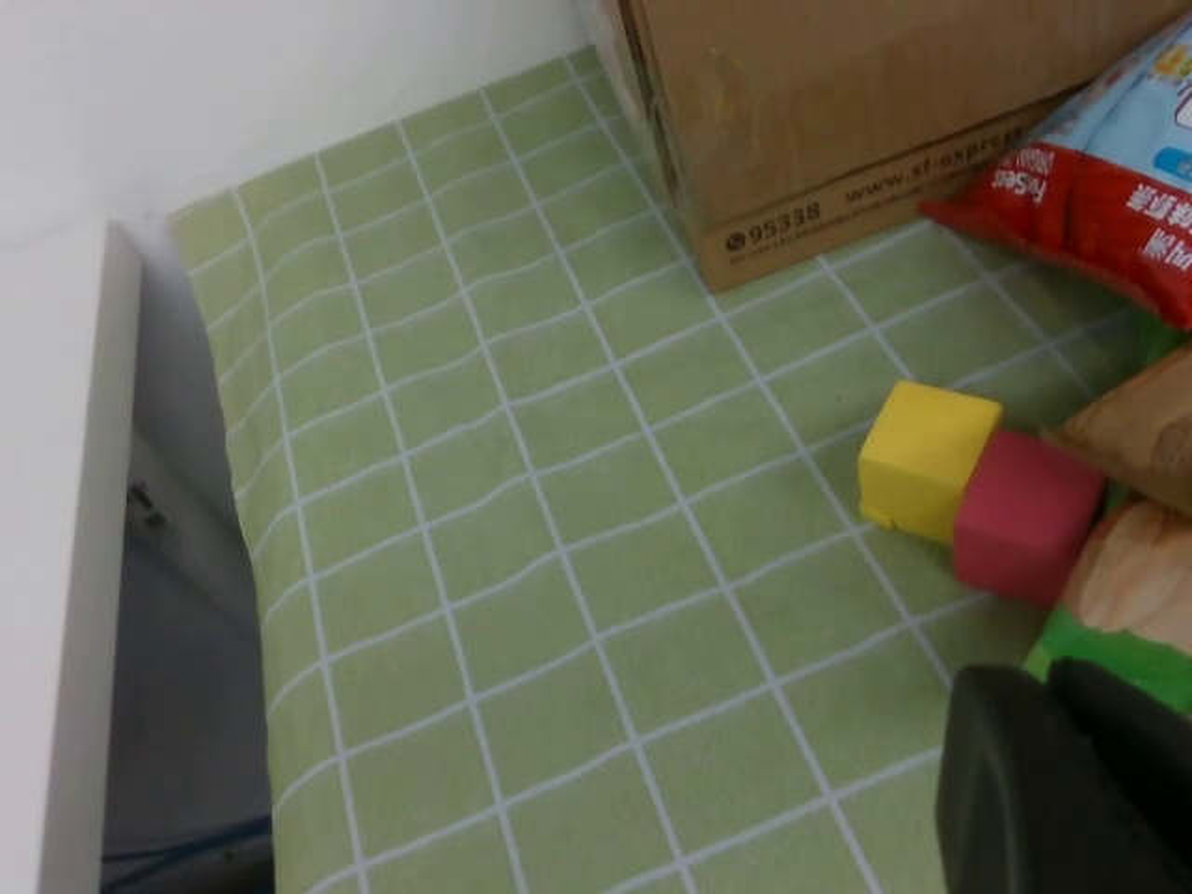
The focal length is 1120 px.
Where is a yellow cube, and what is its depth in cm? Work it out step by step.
Position in the image: (926, 457)
Opposite edges: (894, 528), (948, 389)
Apparent size = √((948 - 894)² + (528 - 389)²) = 149 px
True size ≈ 5.0 cm
Distance from the camera = focal length · true size / apparent size = 1120 · 5.0 / 149 = 37.6 cm
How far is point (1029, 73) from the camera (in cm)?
42.5
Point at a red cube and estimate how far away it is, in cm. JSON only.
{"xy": [1025, 514], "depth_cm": 33.8}
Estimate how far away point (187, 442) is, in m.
0.76
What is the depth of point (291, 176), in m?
0.64
